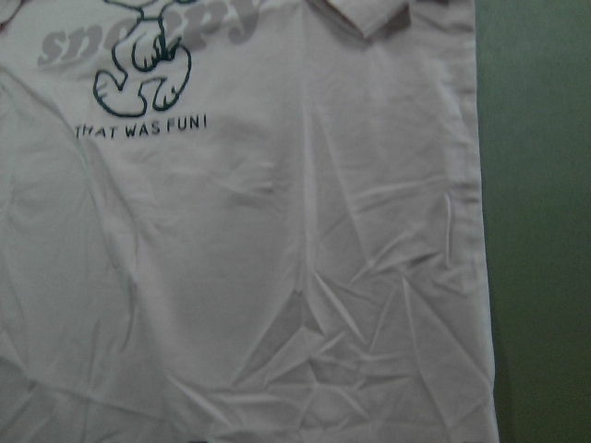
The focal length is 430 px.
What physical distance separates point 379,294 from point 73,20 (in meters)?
0.338

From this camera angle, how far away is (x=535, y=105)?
0.257 metres

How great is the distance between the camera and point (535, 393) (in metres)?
0.228

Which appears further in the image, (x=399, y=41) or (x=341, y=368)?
(x=399, y=41)

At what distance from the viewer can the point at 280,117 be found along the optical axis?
297mm

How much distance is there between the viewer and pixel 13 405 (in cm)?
30.4

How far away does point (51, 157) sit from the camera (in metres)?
0.339

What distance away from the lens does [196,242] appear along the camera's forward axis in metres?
0.294

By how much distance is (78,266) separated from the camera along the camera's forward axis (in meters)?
0.314

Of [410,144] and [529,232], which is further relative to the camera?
[410,144]

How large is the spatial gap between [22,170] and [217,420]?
25.0 cm

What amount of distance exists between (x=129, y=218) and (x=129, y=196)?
0.055 feet

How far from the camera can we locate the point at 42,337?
30.9cm

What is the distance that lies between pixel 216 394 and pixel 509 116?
0.250 metres

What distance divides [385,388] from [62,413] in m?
0.221

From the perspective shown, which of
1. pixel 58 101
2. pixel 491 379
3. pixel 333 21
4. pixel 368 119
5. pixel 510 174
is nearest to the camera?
pixel 491 379

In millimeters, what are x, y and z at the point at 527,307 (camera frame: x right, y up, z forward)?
(128, -49, 237)

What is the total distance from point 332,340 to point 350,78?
17.3 centimetres

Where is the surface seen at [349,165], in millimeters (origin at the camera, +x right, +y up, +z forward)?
(35, 36, 279)

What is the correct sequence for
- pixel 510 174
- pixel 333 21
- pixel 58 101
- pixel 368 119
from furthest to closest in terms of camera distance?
pixel 58 101 > pixel 333 21 > pixel 368 119 > pixel 510 174

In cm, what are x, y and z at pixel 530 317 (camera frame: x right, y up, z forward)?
(12.9, -5.4, 23.6)

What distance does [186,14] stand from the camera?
0.335m

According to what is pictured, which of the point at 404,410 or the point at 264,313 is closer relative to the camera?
the point at 404,410
